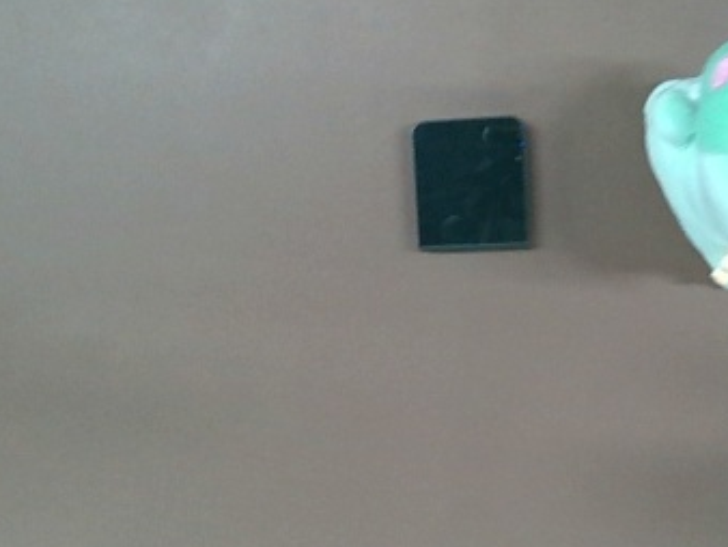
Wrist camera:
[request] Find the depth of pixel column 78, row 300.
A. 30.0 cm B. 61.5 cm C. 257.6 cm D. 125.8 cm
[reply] B
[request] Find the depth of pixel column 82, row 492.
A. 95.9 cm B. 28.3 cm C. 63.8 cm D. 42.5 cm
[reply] C
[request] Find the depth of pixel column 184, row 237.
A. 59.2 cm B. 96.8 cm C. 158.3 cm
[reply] A
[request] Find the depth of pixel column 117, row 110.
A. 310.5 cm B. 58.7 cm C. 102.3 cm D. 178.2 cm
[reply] B
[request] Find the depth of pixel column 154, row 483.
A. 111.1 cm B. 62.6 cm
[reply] B
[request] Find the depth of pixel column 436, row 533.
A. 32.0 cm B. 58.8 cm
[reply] B
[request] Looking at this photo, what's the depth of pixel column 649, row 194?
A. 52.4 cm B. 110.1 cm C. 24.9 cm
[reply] A
